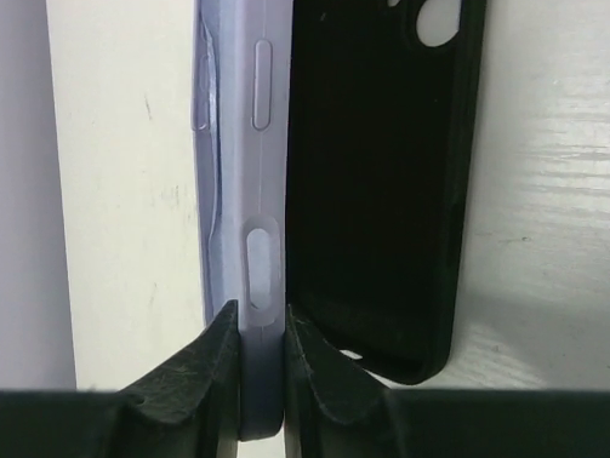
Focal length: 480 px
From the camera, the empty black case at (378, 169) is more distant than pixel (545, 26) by 36 millimeters.
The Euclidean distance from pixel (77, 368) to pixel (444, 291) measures 445 millimeters.
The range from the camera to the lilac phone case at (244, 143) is 104 millimeters.
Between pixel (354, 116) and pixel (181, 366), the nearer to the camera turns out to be pixel (181, 366).
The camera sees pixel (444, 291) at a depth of 154 millimeters.
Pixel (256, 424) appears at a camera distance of 116 millimeters.
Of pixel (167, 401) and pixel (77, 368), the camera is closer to pixel (167, 401).
